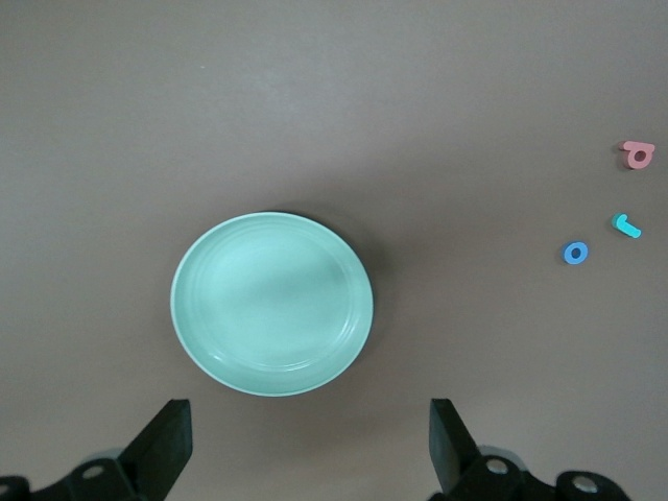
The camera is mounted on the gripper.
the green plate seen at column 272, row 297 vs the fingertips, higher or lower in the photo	higher
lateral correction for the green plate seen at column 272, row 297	left
